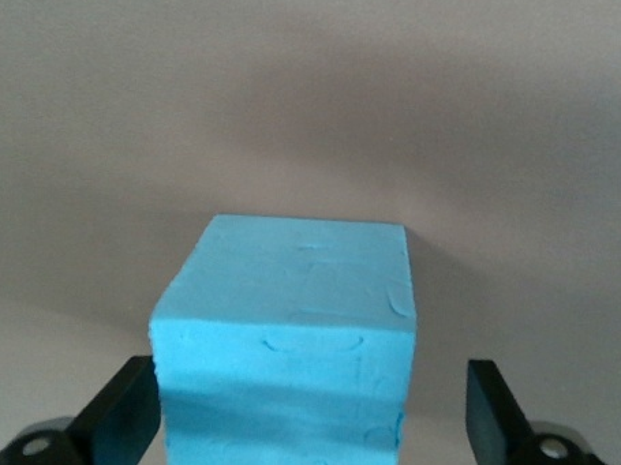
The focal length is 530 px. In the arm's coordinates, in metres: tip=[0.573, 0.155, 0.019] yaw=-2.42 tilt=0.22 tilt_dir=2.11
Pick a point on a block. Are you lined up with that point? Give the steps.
Block: pixel (290, 368)
Spot straight below the gripper: (318, 371)
Offset right in the image ≈ -0.003 m
Offset up in the image ≈ 0.030 m
Image right, in the arm's axes = (cos(yaw), sin(yaw)) = (cos(-2.42), sin(-2.42)) = (-0.751, -0.661)
Image up, in the arm's axes = (-sin(yaw), cos(yaw)) = (0.661, -0.751)
Move = offset right * image right + offset up * image up = -0.003 * (-0.751, -0.661) + 0.030 * (0.661, -0.751) = (0.022, -0.021) m
Target = tip + move = (0.573, 0.155) + (0.022, -0.021) = (0.595, 0.134) m
Distance to move = sqrt(0.022^2 + (-0.021)^2) = 0.030 m
Lined up (within 0.02 m)? 0.030 >= 0.02, so no
